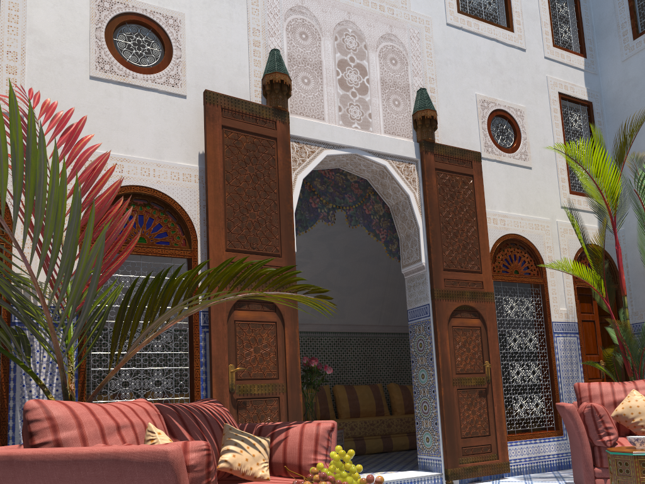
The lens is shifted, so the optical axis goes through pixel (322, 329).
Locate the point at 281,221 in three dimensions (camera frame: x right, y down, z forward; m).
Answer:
(-0.26, -0.68, 3.47)

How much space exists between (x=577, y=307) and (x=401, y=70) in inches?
96.6

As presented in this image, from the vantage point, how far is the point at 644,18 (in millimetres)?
7045

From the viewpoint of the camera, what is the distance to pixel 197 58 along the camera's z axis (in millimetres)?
3454

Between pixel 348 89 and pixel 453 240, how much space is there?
1.32 meters

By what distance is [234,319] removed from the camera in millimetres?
3224

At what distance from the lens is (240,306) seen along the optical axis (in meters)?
3.26

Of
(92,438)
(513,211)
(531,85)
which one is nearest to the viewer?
(92,438)

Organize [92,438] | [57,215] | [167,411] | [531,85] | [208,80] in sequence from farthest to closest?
[531,85]
[208,80]
[167,411]
[57,215]
[92,438]

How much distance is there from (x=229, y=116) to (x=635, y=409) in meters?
3.01

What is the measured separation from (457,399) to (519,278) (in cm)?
123

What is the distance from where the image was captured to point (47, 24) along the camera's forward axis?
121 inches

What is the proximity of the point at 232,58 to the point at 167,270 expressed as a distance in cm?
189

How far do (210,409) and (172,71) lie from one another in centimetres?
222

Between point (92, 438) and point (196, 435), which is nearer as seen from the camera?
point (92, 438)

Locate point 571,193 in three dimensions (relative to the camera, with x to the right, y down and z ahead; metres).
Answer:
(2.22, -1.21, 4.92)

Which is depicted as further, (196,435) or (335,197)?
(335,197)

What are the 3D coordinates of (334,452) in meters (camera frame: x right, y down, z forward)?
(0.03, 0.36, 1.61)

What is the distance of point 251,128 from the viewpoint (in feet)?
11.3

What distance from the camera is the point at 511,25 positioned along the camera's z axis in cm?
487

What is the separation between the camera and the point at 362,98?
3992mm

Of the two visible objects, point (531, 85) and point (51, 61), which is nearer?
point (51, 61)

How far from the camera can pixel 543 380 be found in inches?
181
